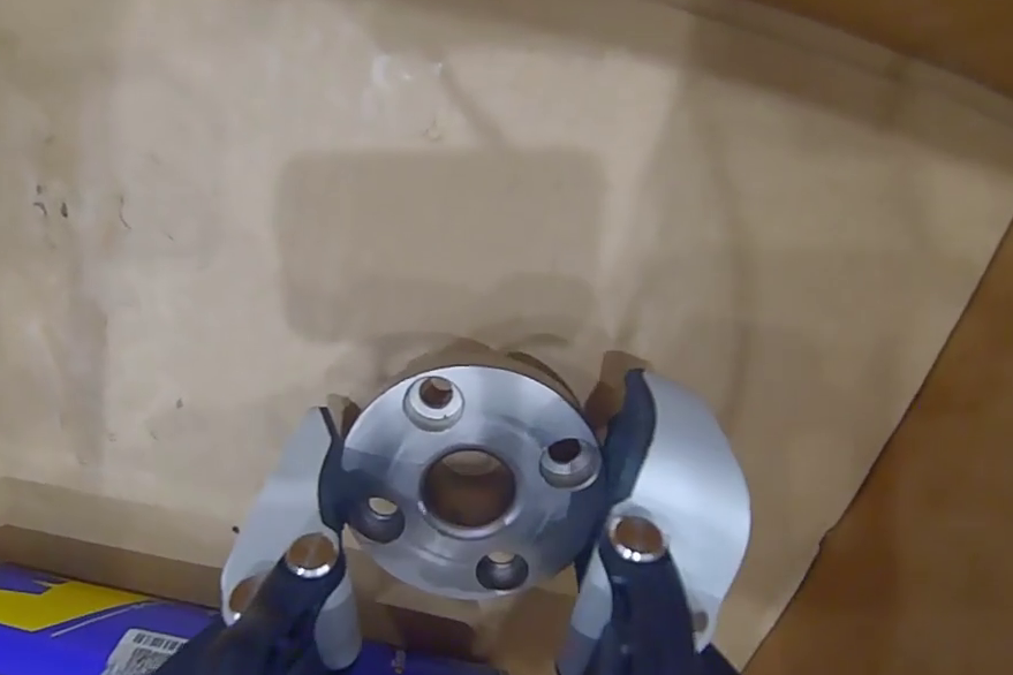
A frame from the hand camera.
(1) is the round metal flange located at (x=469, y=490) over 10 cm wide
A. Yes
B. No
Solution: B.
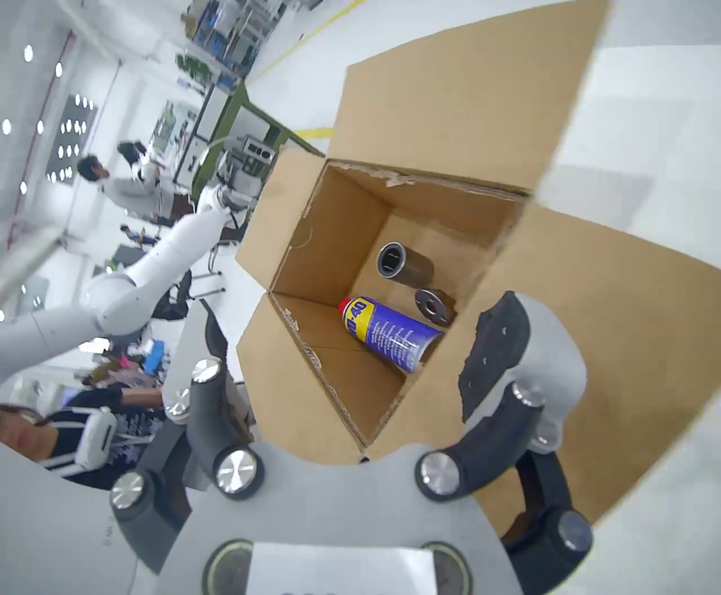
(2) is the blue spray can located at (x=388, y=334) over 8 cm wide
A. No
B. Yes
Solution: A.
